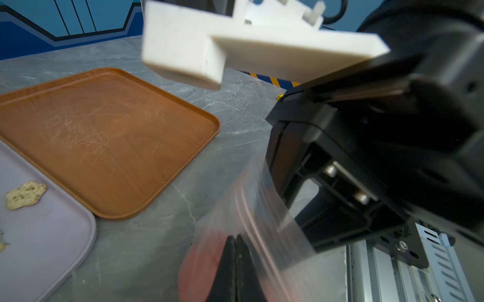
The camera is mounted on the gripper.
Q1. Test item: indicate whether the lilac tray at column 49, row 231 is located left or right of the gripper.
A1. left

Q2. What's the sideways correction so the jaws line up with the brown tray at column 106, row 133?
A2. left: 0.20 meters

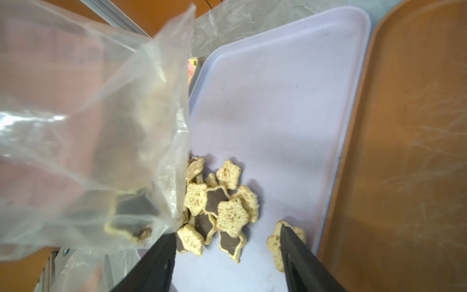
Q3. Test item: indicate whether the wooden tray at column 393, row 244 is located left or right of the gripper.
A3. right

